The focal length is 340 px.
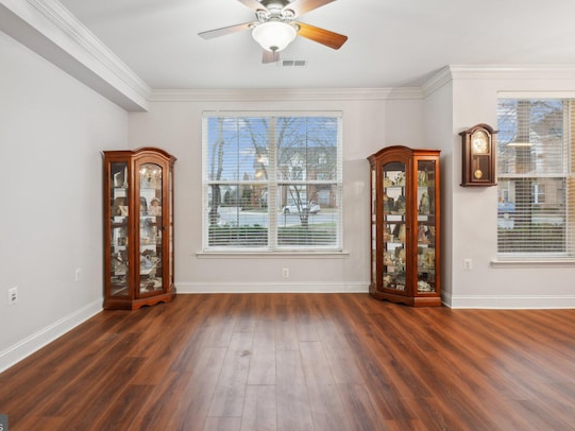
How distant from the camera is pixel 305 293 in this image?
461 cm

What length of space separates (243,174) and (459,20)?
9.58ft

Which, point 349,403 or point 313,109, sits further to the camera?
point 313,109

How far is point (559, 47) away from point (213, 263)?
4604 mm

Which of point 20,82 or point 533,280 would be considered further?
point 533,280

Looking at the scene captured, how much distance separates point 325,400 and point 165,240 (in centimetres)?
285

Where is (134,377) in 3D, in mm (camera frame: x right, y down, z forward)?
(-1078, 1138, 2340)

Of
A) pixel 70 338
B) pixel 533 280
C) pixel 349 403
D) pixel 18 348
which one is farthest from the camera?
pixel 533 280

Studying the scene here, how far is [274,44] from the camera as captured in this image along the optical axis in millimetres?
2517

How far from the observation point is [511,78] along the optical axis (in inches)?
159

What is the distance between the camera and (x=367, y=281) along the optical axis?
185 inches

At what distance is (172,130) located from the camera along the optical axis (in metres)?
4.56

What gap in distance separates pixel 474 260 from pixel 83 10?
4607 millimetres

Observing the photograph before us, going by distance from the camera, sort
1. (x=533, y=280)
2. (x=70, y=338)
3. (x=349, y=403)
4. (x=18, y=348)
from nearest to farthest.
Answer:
(x=349, y=403) < (x=18, y=348) < (x=70, y=338) < (x=533, y=280)

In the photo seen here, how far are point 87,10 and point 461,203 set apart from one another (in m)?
4.17

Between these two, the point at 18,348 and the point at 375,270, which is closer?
the point at 18,348

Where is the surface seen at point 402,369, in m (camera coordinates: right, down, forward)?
(0.83, 1.13, 2.51)

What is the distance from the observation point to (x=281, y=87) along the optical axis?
4469mm

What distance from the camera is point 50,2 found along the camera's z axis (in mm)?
2407

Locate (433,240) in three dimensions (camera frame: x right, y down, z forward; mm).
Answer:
(1752, 301, 4157)

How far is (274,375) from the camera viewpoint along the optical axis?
2402mm

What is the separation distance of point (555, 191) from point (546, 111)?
3.12 feet

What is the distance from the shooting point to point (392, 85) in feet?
14.7
